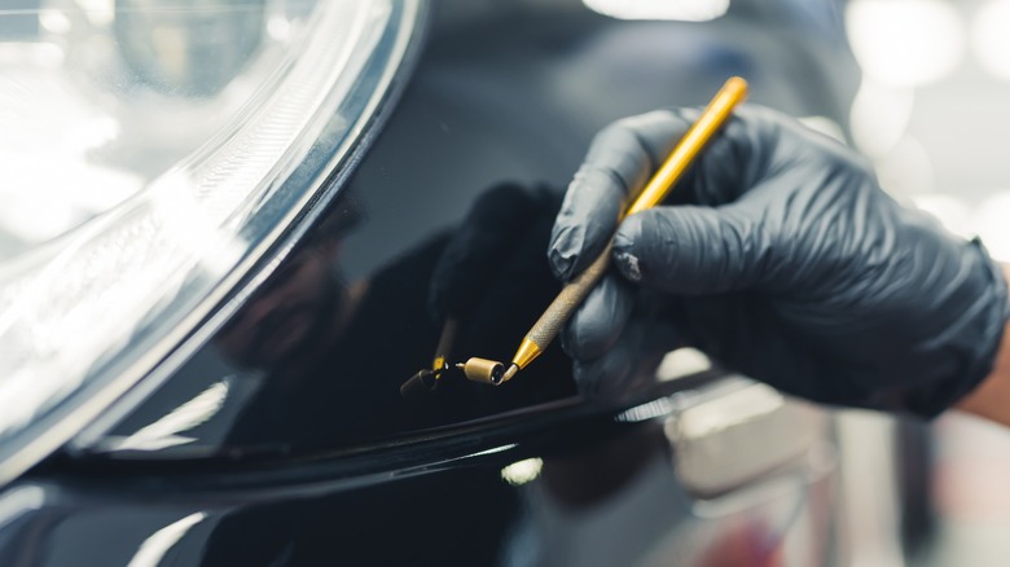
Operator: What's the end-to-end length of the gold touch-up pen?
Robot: The longest side of the gold touch-up pen is approximately 13 cm.
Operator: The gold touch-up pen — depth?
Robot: The camera sees the gold touch-up pen at a depth of 46 cm.
